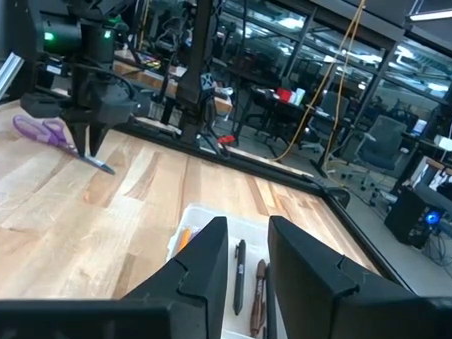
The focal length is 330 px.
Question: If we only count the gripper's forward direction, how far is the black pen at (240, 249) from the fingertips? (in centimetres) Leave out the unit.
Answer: 28.9

